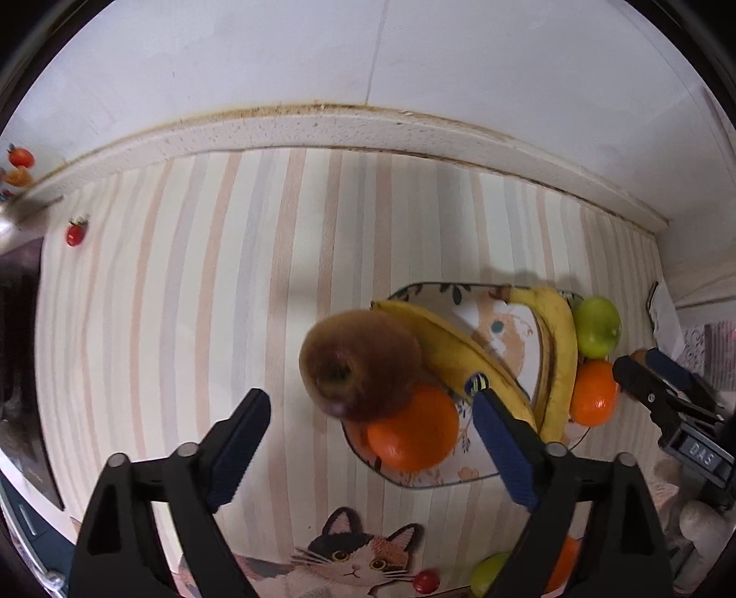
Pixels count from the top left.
how far away is the brown-red apple at (x=361, y=364) from the camera in this shot
0.125 meters
how far away is the wall ledge at (x=368, y=124) from the camera in this shot
0.207 meters
how far away is the point at (x=399, y=71) from the camera in this shot
0.156 meters
how far away is the green apple at (x=596, y=327) from the camera in this shot
0.185 meters
how far away is the patterned plate at (x=479, y=474) from the camera in this shot
0.191 meters
how far away is the point at (x=209, y=278) from the camera in this shot
0.208 meters
